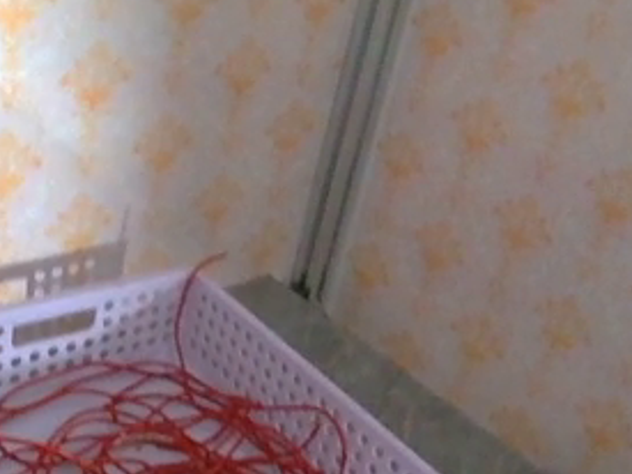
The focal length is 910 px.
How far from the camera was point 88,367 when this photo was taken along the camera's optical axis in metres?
0.705

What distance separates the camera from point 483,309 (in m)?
0.831

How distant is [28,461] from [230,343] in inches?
6.89

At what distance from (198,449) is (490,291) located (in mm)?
316

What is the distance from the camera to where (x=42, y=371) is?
67.7cm

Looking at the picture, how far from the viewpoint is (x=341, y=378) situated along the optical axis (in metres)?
0.792

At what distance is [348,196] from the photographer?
35.56 inches

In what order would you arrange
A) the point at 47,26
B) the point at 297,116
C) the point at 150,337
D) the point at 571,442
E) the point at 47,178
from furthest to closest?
the point at 297,116 > the point at 571,442 > the point at 150,337 > the point at 47,178 > the point at 47,26

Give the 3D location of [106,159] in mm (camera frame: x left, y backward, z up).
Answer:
(165, -720, 60)

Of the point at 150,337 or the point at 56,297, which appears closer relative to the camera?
the point at 56,297

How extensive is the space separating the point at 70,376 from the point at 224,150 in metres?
0.240

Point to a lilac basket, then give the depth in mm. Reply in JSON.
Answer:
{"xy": [382, 459], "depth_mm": 607}

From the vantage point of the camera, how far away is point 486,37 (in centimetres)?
77.7

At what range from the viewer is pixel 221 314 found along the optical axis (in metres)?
0.709

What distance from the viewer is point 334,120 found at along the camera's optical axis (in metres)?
0.879

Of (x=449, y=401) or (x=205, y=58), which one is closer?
(x=205, y=58)

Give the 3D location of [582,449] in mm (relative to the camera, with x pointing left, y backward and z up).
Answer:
(-234, -782, -187)

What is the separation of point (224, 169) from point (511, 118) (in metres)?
0.256
